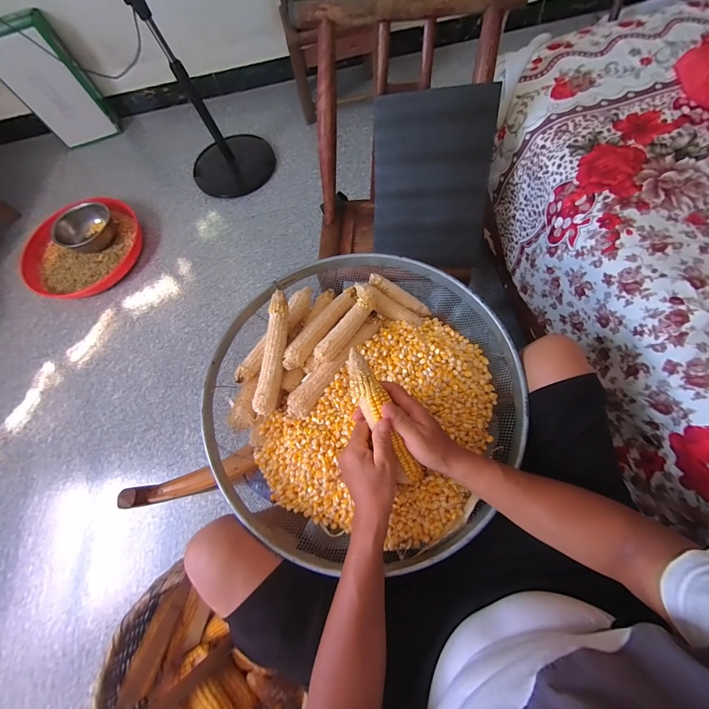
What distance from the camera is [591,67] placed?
2.005ft

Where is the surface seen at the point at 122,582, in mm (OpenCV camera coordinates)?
(-626, 617, 814)

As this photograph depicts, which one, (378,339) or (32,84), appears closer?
(378,339)

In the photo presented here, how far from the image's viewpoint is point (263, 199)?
1.267 metres

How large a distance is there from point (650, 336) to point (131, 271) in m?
1.563

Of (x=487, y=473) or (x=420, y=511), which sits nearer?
(x=487, y=473)

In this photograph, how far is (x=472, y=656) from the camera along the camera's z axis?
0.324 m

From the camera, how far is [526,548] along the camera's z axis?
0.409 metres

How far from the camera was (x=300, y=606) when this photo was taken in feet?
1.237

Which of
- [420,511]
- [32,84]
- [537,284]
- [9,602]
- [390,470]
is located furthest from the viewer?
[32,84]

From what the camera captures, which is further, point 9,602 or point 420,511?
point 9,602

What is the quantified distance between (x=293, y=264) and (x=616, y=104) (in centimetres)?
94.1

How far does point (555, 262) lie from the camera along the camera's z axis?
0.607m

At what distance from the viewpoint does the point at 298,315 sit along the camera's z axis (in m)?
0.560

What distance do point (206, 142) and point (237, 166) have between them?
0.296 metres

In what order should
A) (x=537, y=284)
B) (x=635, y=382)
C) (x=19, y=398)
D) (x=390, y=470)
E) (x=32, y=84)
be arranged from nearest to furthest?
(x=390, y=470), (x=635, y=382), (x=537, y=284), (x=19, y=398), (x=32, y=84)

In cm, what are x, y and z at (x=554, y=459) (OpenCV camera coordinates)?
(28.2, 14.8, 42.4)

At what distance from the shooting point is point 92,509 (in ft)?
2.925

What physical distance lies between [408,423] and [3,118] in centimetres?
244.9

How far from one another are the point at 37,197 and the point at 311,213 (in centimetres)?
131.2

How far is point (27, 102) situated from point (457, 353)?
2092 mm

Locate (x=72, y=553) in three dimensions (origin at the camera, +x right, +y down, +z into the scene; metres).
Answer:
(-0.790, 0.558, 0.846)

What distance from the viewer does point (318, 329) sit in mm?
531
